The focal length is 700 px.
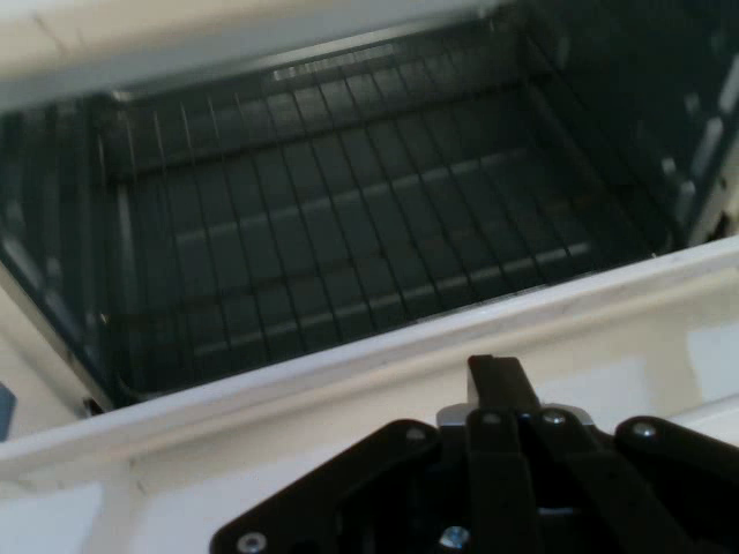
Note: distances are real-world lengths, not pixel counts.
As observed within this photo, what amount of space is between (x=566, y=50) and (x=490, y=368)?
44.0 centimetres

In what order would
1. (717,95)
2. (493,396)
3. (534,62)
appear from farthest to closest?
(534,62), (717,95), (493,396)

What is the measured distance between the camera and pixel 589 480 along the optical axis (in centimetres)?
10.9

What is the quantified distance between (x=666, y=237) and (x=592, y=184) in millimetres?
74

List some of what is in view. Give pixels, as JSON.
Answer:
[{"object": "white handle bar", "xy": [288, 399]}]

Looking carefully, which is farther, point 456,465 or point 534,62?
point 534,62

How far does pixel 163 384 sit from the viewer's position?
0.449 meters

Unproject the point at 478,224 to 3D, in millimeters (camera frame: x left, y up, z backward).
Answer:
(-79, 38, -512)

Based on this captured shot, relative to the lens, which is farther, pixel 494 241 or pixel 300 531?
pixel 494 241

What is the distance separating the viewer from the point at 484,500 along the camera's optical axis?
10.3 centimetres

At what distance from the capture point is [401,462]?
12.3 centimetres

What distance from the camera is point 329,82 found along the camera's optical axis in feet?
2.022

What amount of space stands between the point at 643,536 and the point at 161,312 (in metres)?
0.428

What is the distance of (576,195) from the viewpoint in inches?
20.42

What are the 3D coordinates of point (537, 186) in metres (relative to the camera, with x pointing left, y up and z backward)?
(-0.126, 0.068, -0.530)

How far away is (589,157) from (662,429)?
42.9 cm

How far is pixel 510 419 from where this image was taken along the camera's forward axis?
135mm

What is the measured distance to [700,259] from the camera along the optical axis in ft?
1.241
